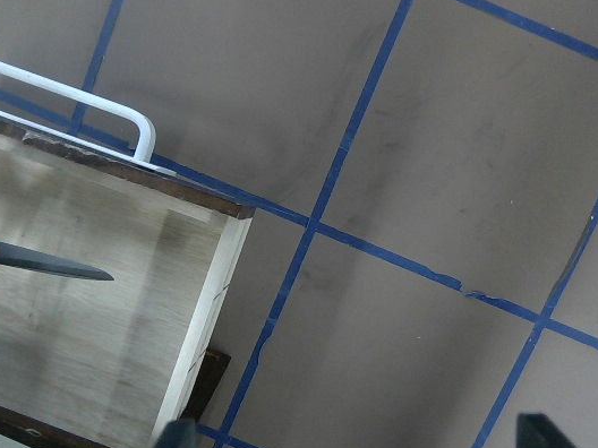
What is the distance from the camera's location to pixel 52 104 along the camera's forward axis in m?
0.508

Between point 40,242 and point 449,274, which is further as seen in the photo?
point 449,274

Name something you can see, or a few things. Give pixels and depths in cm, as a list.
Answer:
- drawer (63,304): 40.2 cm

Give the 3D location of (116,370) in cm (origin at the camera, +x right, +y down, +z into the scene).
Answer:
(-13.9, 11.2, 40.3)

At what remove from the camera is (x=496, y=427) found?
511 millimetres

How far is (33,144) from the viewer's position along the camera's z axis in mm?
330

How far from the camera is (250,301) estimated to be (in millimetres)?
516

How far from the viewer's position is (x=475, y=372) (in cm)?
50.6

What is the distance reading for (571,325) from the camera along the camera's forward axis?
1.614ft

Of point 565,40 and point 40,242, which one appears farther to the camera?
point 565,40

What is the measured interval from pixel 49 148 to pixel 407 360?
1.198ft

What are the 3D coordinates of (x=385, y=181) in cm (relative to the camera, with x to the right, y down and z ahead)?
(8.1, -4.0, 49.0)

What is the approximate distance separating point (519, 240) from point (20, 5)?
51.6cm

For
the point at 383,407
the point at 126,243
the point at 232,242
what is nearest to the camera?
the point at 232,242

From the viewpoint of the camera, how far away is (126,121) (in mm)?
504

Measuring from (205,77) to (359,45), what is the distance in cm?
14.5

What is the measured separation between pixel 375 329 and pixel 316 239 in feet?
0.349

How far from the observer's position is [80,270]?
1.158 ft
